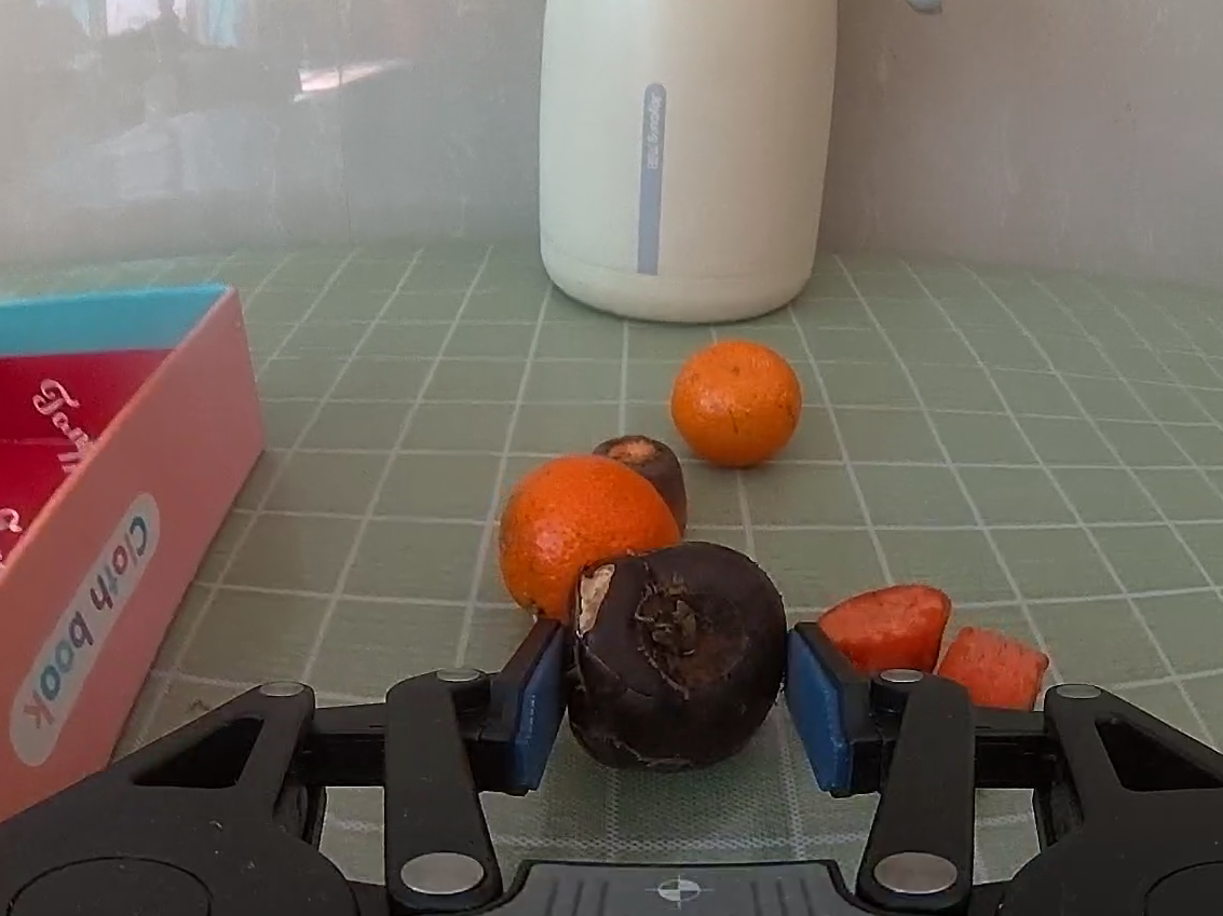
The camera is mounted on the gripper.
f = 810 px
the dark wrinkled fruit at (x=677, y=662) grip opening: 4 cm
